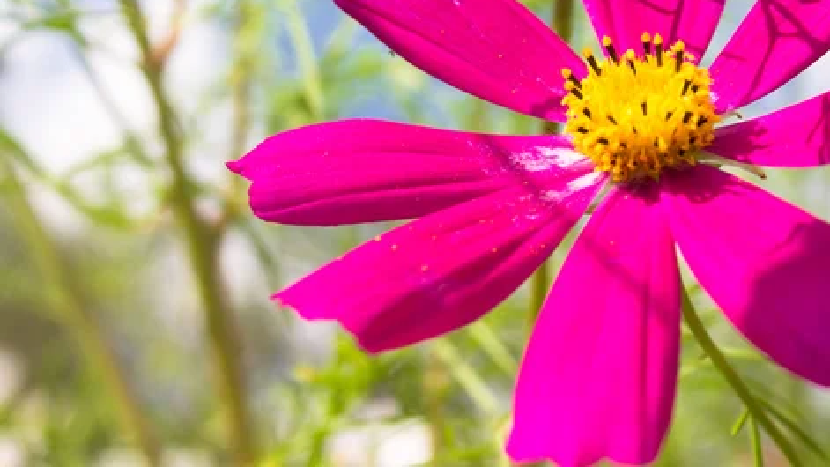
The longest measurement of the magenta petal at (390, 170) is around 1.3 inches.
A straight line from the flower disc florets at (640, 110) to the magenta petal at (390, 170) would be 1.1 inches long.
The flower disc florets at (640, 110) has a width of 0.6 inches.
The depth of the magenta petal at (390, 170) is 6.7 inches.
